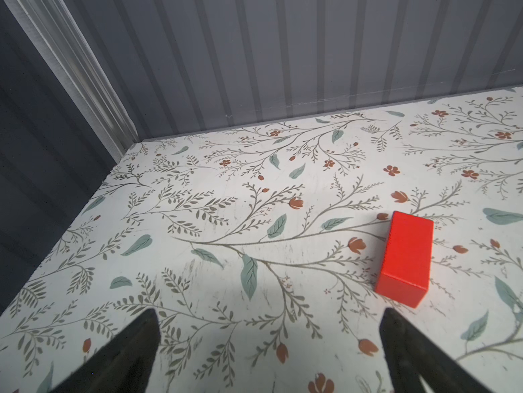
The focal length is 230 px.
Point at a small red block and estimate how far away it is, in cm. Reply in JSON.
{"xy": [403, 280], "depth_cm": 15.0}
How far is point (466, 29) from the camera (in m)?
0.333
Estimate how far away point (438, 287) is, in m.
0.169
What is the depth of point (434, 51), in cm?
35.2
